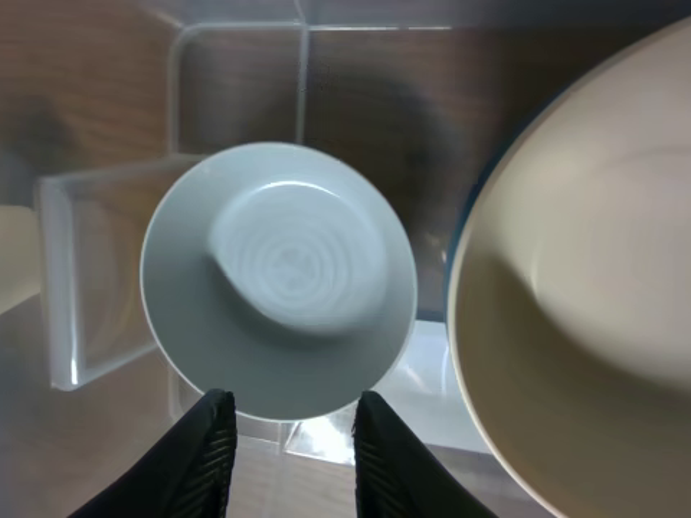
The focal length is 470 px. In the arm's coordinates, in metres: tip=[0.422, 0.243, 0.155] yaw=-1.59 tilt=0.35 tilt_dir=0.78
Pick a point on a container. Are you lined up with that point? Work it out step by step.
Container: pixel (78, 94)
Spot straight below the gripper: (362, 278)
Error right in the image ≈ -0.173 m
Error up in the image ≈ 0.095 m
Image right, in the arm's axes = (cos(yaw), sin(yaw)) = (cos(-1.59), sin(-1.59)) = (-0.019, -1.000)
Image up, in the arm's axes = (-sin(yaw), cos(yaw)) = (1.000, -0.019)
Move = error right * image right + error up * image up = -0.173 * (-0.019, -1.000) + 0.095 * (1.000, -0.019) = (0.098, 0.171) m
New position = tip + move = (0.422, 0.243) + (0.098, 0.171) = (0.520, 0.414) m
Length of the move = sqrt(0.098^2 + 0.171^2) = 0.197 m
Lined up (within 0.02 m)? 0.197 >= 0.02, so no
